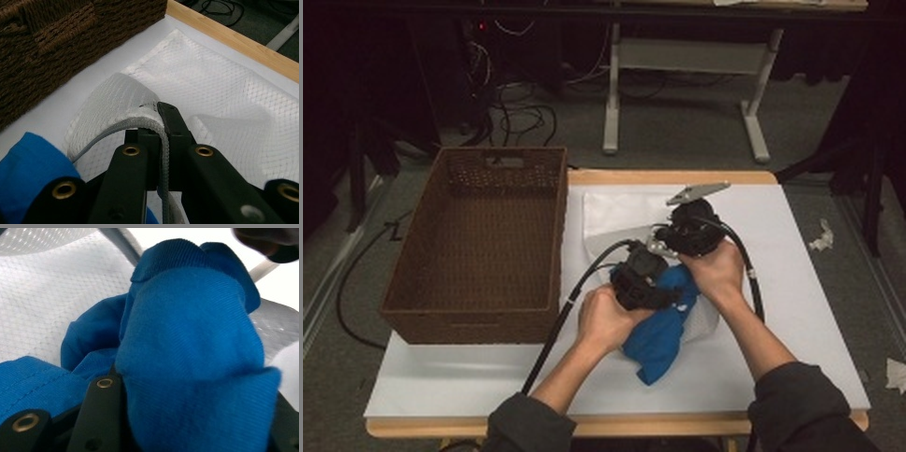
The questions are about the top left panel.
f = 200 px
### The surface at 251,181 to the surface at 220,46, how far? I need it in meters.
Estimated: 0.207 m.

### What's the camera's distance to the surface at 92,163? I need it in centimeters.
It's about 20.6 cm away.

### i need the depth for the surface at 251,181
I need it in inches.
It's about 8.6 in away.

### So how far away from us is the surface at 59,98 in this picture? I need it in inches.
Depth: 10.3 in.

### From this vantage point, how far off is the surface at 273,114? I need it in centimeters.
I'd estimate 26.1 cm.

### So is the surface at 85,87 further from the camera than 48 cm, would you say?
no

